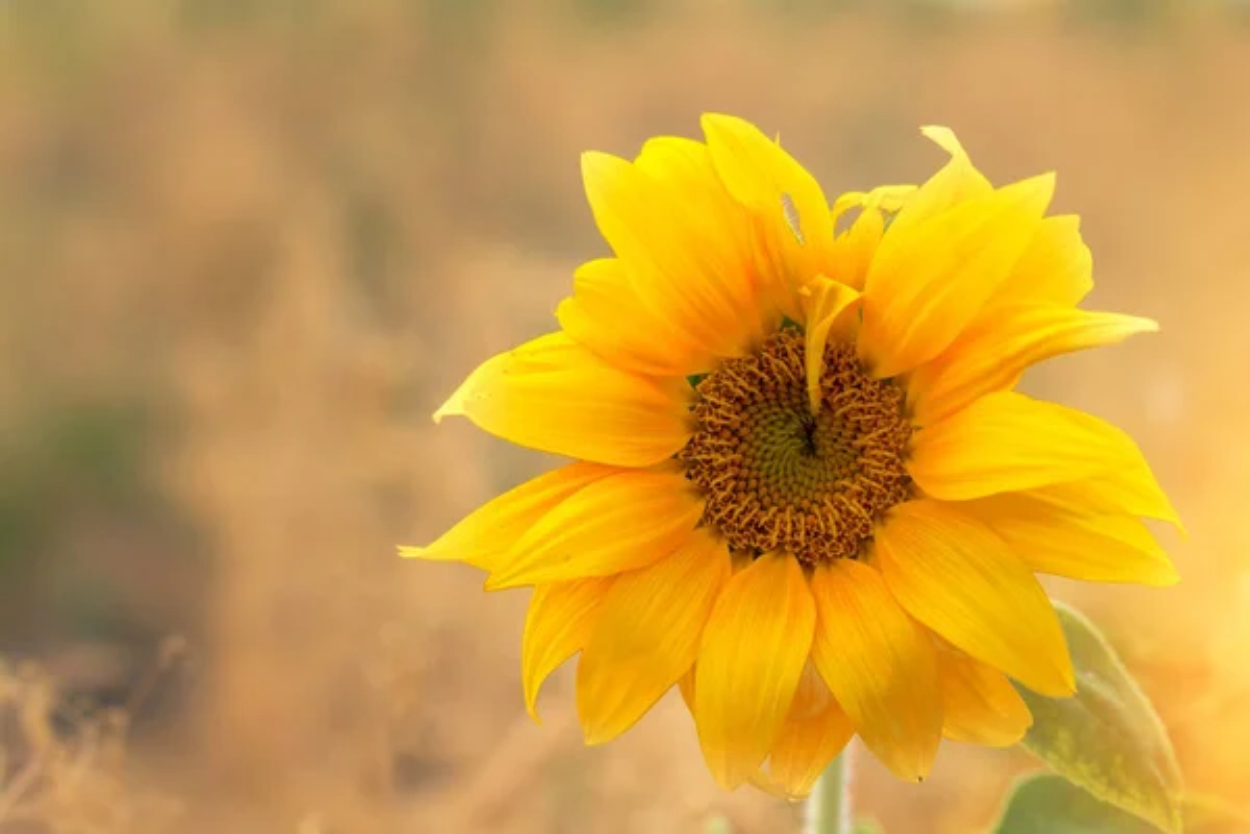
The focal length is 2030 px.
**Question:** Camera distance of the flower disc florets at (798, 451)?
**Answer:** 39.6 cm.

**Question:** Tell me how far into the scene the yellow petal at (573, 405) sits, measured from the camera.
**Answer:** 37.9 cm.

**Question:** What's the camera depth reading for the sunflower at (807, 459)?
**Answer:** 39.6 cm.

**Question:** How much distance lies between the sunflower at (807, 459) and the yellow petal at (573, 405), point to point?
**Answer:** 4.9 cm.

**Question:** Compute the depth of the surface at (538, 559) in camera coordinates.
**Answer:** 36.7 cm.

**Question:** What's the depth to the surface at (1115, 488)?
**Answer:** 36.4 cm.

**Question:** What's the depth to the surface at (1103, 561)?
**Answer:** 36.2 cm.

